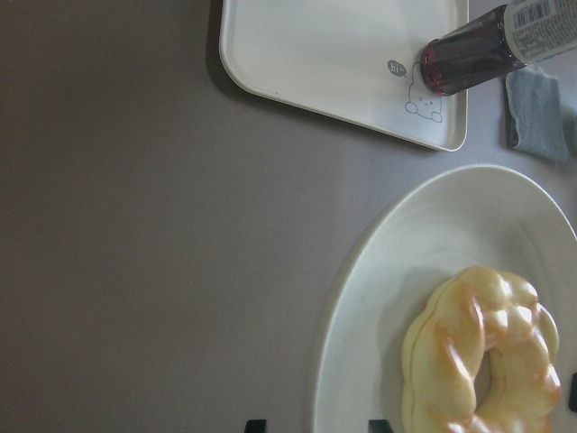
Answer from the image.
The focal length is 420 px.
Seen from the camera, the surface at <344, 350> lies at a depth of 16 centimetres.
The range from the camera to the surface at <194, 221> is 33 centimetres.
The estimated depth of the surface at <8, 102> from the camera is 27 centimetres.
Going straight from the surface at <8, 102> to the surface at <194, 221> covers 14 centimetres.
